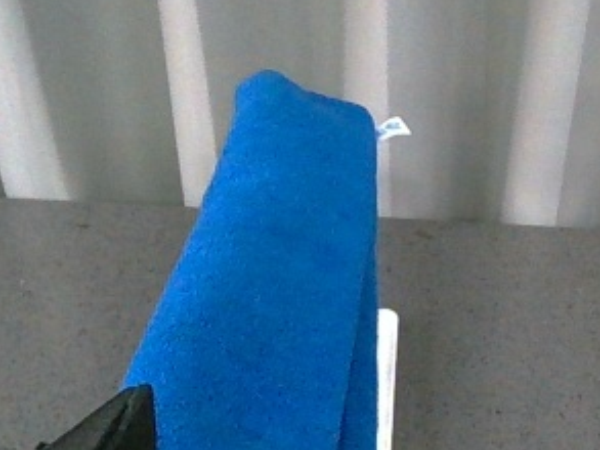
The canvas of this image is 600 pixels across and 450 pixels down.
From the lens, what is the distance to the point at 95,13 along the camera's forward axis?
66.9cm

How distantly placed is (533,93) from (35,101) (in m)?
0.40

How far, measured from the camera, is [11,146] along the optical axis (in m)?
0.72

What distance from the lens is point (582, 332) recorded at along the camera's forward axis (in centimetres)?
55.8

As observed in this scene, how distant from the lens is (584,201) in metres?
0.68

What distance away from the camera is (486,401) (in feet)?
1.64

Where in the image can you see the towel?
[267, 342]

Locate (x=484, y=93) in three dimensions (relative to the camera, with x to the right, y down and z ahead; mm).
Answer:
(150, -107, 654)

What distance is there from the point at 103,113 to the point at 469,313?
1.159ft

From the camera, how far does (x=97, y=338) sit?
1.885 ft

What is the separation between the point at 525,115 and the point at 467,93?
50 millimetres

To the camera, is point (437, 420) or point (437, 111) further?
point (437, 111)

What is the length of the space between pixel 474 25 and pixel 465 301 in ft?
0.70

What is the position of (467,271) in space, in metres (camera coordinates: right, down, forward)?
(0.133, 0.036, 0.634)

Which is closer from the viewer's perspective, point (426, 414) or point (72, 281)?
point (426, 414)

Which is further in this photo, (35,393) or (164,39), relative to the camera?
(164,39)

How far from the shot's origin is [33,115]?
69.6 centimetres

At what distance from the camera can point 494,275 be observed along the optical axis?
63.0 centimetres
